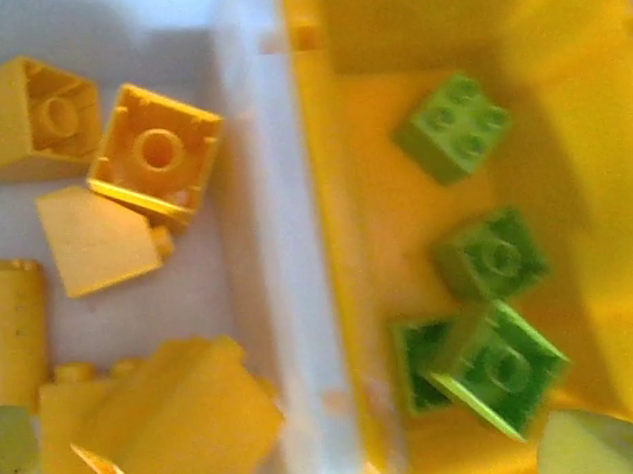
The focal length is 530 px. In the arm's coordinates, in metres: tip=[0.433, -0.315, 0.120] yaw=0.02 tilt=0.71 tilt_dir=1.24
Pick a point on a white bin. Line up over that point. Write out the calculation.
White bin: pixel (257, 283)
Going straight down, the gripper lands at: (239, 407)
Gap right in the image ≈ 0.006 m
Gap up in the image ≈ 0.032 m
Image right, in the arm's axes = (cos(yaw), sin(yaw)) = (cos(0.02), sin(0.02)) = (1.000, 0.020)
Image up, in the arm's axes = (-sin(yaw), cos(yaw)) = (-0.020, 1.000)
Move = gap right × image right + gap up × image up = 0.006 × (1.000, 0.020) + 0.032 × (-0.020, 1.000) = (0.005, 0.032) m
Goal = tip + move = (0.433, -0.315) + (0.005, 0.032) = (0.438, -0.283) m
Length of the move = √(0.005² + 0.032²) = 0.032 m
Lined up to begin with (within 0.02 m)? 0.032 ≥ 0.02, so no
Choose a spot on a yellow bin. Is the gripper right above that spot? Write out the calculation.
Yellow bin: pixel (319, 188)
Going straight down, the gripper lands at: (239, 407)
Gap right in the image ≈ 0.014 m
Gap up in the image ≈ 0.052 m
Image right, in the arm's axes = (cos(yaw), sin(yaw)) = (cos(0.02), sin(0.02)) = (1.000, 0.020)
Image up, in the arm's axes = (-sin(yaw), cos(yaw)) = (-0.020, 1.000)
Move = gap right × image right + gap up × image up = 0.014 × (1.000, 0.020) + 0.052 × (-0.020, 1.000) = (0.013, 0.052) m
Goal = tip + move = (0.433, -0.315) + (0.013, 0.052) = (0.446, -0.263) m
Length of the move = √(0.013² + 0.052²) = 0.054 m
Lined up (within 0.02 m)? 0.054 ≥ 0.02, so no
